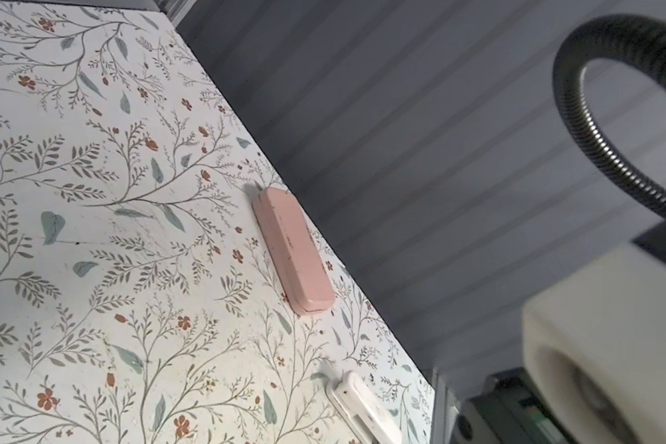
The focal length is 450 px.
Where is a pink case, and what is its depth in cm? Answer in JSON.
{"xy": [279, 213], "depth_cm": 57.4}
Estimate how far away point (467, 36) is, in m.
0.590
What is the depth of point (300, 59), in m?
0.672
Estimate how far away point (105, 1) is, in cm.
57.0
